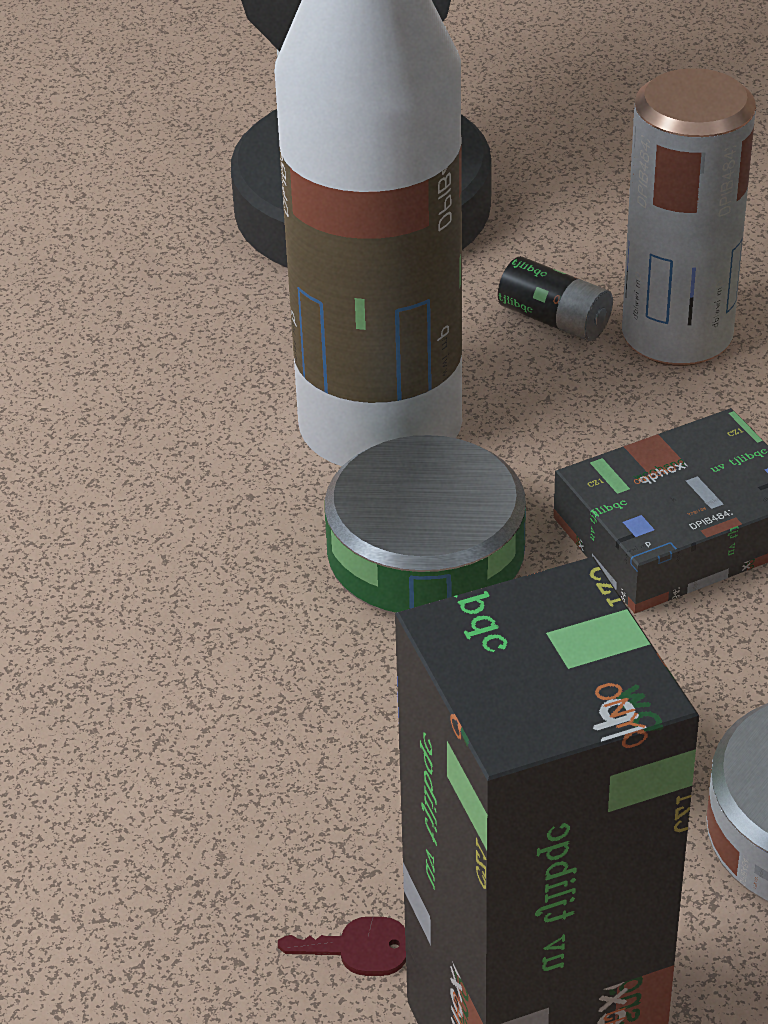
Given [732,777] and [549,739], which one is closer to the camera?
[549,739]

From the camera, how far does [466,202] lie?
1.106 m

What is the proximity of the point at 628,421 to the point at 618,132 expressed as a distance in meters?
0.245

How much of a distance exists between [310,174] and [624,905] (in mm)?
363

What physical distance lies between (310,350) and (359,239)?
73mm

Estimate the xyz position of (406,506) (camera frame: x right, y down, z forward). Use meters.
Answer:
(0.009, -0.002, 0.932)

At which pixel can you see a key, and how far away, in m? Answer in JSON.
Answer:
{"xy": [358, 946], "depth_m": 0.804}

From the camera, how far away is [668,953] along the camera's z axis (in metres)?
0.697

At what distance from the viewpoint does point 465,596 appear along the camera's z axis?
0.662 m

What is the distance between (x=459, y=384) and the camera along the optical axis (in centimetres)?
100.4

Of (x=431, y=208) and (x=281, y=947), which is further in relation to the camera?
(x=431, y=208)

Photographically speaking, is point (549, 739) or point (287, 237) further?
point (287, 237)

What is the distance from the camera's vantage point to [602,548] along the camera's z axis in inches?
36.93

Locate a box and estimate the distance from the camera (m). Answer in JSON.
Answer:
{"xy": [540, 805], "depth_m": 0.625}

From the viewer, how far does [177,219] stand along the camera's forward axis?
115.5cm

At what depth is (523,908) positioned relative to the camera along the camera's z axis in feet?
2.144

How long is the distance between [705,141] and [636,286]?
0.296 ft

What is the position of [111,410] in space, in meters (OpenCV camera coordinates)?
(-0.127, -0.047, 1.040)

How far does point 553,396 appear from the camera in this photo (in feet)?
3.410
